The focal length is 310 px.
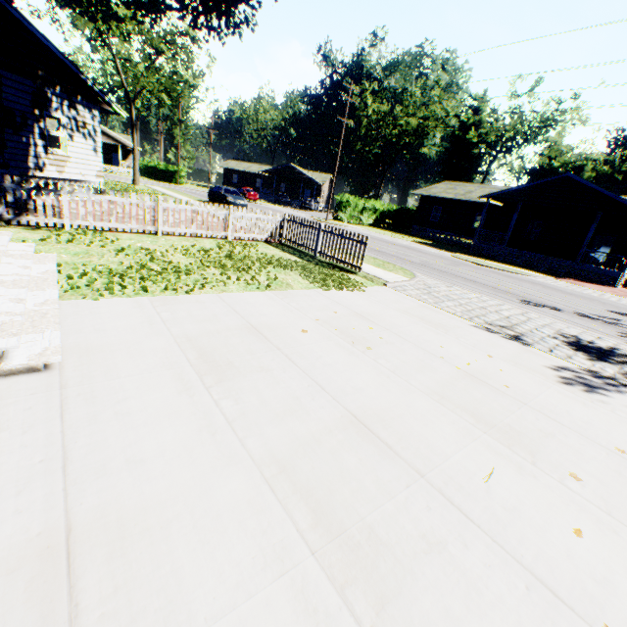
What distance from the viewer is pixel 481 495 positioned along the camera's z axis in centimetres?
275

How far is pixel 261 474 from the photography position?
2561 mm

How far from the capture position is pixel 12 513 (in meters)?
1.97

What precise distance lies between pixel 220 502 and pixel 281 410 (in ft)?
3.81

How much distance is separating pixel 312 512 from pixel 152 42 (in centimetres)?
4102

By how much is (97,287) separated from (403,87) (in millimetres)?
74822

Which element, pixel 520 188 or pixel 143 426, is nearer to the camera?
pixel 143 426

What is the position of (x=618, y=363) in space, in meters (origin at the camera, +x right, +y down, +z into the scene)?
(6.33, 1.05, 6.51)

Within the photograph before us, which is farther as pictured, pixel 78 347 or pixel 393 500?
pixel 78 347

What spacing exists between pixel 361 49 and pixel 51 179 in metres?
65.2

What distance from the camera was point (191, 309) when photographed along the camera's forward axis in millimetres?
5445

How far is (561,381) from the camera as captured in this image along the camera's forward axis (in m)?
5.30

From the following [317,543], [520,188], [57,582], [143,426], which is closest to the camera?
[57,582]

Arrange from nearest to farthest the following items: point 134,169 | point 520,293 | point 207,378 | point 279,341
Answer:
point 207,378, point 279,341, point 520,293, point 134,169

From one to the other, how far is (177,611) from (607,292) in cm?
2402

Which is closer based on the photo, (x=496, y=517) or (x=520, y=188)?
(x=496, y=517)

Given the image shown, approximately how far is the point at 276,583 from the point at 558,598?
1.87m

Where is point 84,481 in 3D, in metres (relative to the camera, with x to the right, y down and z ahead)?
(-1.64, 1.21, 2.25)

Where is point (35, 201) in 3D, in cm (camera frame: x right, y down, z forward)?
(-1157, -467, 1306)

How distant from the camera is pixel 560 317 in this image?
31.7 ft

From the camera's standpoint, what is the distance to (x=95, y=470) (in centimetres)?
234

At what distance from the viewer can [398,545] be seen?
7.26ft

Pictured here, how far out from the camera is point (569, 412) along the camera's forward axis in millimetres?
4363
